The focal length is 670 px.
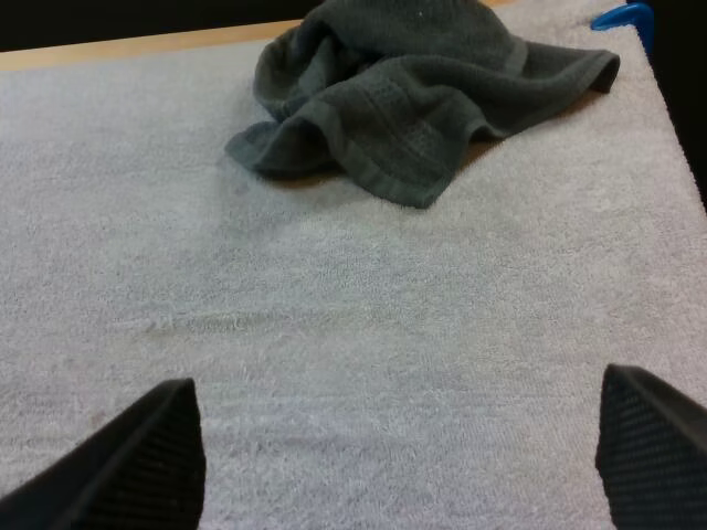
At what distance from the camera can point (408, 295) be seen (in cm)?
42.2

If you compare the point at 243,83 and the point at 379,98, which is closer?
the point at 379,98

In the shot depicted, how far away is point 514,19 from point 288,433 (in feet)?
1.487

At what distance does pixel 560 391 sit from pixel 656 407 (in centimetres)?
27.7

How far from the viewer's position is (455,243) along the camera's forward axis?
17.53 inches

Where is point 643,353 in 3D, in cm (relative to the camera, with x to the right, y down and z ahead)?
(15.2, 4.3, 36.6)

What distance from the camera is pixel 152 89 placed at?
0.649 m

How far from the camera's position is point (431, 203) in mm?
476

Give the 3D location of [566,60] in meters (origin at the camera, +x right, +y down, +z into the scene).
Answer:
(0.162, -0.171, 0.537)

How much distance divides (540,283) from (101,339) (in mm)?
281

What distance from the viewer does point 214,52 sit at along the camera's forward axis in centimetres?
67.8

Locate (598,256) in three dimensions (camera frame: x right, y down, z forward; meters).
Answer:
(0.146, -0.011, 0.418)

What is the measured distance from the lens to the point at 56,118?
64.2cm

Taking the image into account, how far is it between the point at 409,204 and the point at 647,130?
0.183m

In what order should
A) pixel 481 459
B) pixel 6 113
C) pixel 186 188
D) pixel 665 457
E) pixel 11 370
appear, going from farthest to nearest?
1. pixel 6 113
2. pixel 186 188
3. pixel 11 370
4. pixel 481 459
5. pixel 665 457

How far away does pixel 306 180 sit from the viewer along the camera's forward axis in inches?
20.36

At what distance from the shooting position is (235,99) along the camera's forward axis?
612 millimetres

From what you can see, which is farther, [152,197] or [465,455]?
[152,197]

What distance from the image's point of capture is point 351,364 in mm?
392

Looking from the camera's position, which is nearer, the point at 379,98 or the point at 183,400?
the point at 183,400

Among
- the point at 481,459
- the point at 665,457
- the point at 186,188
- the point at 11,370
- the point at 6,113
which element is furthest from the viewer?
the point at 6,113

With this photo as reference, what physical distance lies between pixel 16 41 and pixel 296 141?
0.492 meters

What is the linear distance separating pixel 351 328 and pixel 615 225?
18.2 centimetres
